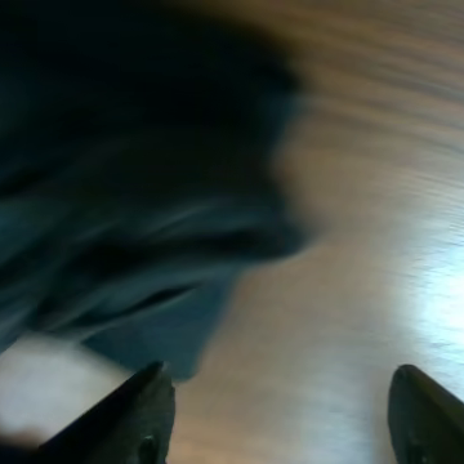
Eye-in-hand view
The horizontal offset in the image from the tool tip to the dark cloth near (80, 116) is 8.8 centimetres to the left.
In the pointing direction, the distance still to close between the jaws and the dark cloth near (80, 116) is 11.2 centimetres.
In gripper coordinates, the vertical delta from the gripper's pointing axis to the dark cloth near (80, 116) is 4.1 centimetres up.
